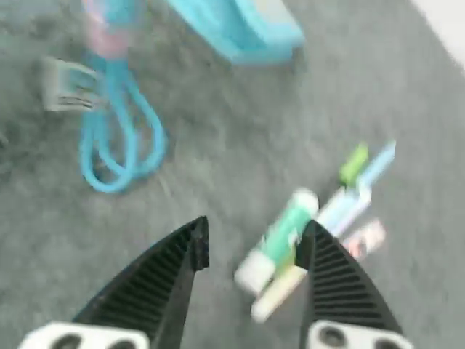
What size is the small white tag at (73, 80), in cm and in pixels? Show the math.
True size ≈ 3.3 cm
Endpoints: (73, 62), (73, 110)
Size in the image = 110 - 62 = 48 px
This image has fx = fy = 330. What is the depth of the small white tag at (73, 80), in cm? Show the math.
Distance from the camera = focal length · true size / size in the image = 330 · 3.3 / 48 = 22.7 cm
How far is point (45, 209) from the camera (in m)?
0.188
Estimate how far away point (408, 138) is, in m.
0.327
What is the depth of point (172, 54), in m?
0.246
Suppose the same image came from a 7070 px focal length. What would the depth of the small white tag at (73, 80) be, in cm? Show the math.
Distance from the camera = focal length · true size / size in the image = 7070 · 3.3 / 48 = 486.1 cm
